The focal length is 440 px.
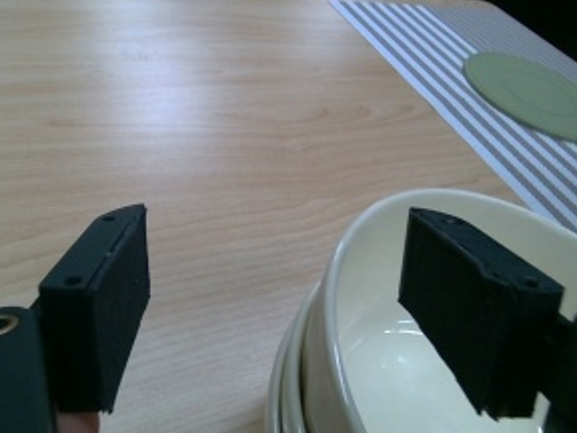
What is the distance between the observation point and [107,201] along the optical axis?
0.792 ft

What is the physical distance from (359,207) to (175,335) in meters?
0.15

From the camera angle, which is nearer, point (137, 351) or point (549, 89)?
point (137, 351)

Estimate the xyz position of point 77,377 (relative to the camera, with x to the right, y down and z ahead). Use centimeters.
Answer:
(-3.5, 2.7, 6.8)

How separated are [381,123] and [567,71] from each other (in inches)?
13.50

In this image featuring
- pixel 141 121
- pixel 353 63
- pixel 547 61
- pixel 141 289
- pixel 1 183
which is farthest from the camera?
pixel 547 61

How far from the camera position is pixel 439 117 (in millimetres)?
412

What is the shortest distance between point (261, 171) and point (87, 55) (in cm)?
17.4

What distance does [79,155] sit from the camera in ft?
0.84

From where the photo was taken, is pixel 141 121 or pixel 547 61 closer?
pixel 141 121

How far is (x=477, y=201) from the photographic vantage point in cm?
14.2

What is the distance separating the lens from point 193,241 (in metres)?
0.24

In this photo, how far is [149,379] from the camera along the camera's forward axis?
0.19 metres

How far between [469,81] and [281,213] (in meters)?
0.31

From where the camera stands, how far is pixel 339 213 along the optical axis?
0.29m

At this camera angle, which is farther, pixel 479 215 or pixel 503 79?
pixel 503 79

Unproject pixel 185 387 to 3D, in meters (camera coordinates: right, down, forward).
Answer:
(-0.046, 0.076, 0.189)

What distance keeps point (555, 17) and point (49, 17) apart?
139.2cm

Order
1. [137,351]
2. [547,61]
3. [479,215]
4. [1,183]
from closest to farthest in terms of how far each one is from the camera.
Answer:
[479,215] → [137,351] → [1,183] → [547,61]

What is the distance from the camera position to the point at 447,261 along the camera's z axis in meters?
0.09

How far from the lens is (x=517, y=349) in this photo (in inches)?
2.93

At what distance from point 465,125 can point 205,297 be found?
11.99 inches

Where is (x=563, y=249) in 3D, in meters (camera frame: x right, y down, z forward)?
(0.089, 0.011, 0.152)
